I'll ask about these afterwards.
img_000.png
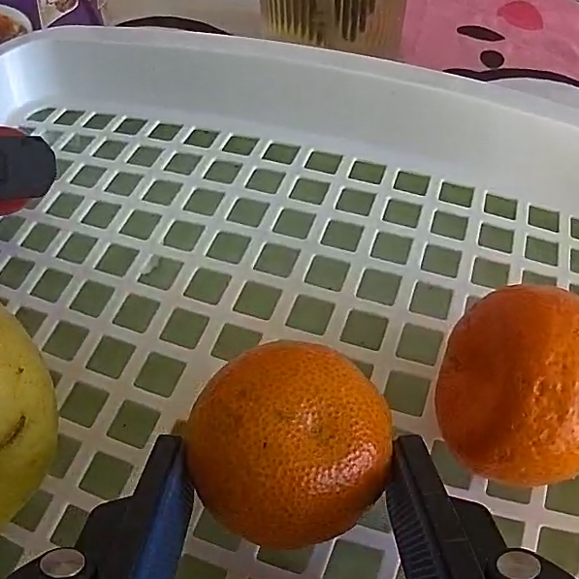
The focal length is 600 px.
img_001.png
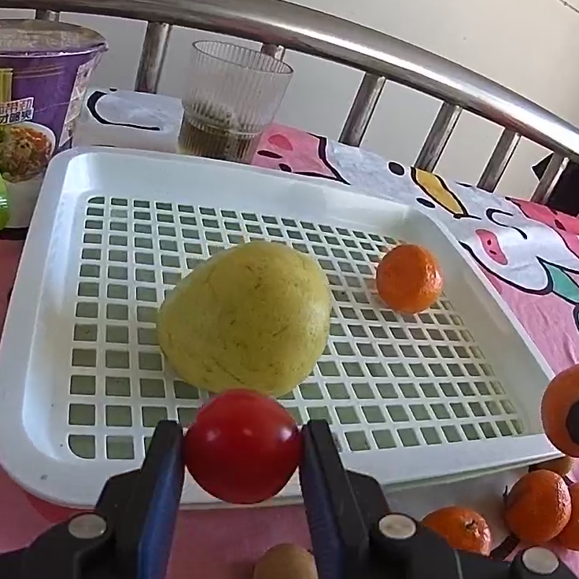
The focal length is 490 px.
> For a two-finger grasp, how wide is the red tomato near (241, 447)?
28 millimeters
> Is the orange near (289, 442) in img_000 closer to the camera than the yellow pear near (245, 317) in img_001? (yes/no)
yes
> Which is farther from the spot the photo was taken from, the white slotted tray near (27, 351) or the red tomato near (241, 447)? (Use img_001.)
the white slotted tray
